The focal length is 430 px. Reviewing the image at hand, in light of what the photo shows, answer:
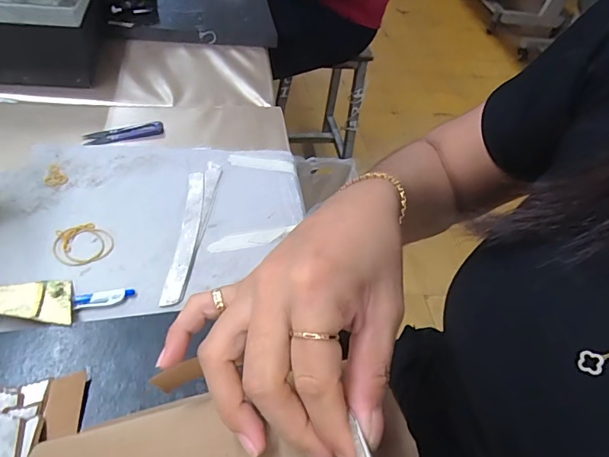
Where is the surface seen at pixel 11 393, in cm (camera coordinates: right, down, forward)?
(-21.9, 12.3, 29.9)

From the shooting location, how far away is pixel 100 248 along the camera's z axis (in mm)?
426

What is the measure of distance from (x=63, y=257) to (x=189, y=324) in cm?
26.7

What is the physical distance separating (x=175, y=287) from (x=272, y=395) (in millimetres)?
262

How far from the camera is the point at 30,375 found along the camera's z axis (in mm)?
315

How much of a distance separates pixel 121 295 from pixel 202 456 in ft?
0.77

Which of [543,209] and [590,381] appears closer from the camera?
[590,381]

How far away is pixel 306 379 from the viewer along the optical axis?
0.17m

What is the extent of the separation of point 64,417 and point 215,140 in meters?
0.38

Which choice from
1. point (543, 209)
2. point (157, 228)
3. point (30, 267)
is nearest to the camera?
point (543, 209)

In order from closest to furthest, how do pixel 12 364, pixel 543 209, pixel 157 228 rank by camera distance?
pixel 543 209, pixel 12 364, pixel 157 228

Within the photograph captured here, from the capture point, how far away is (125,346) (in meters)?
0.34

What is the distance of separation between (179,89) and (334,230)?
514 mm

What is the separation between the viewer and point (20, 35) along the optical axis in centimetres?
52.4

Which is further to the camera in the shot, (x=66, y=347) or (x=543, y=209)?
(x=66, y=347)

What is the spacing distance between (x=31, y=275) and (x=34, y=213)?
8.4 centimetres

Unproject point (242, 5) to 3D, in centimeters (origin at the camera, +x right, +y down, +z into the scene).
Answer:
(-12.2, -43.2, 81.8)

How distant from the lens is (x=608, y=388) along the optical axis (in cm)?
18.6

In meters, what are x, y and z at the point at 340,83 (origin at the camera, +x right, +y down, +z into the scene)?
(0.129, -0.537, 1.597)

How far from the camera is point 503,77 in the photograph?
2359mm

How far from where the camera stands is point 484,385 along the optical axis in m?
0.26

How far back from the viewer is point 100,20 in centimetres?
65.2

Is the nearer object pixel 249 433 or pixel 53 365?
pixel 249 433
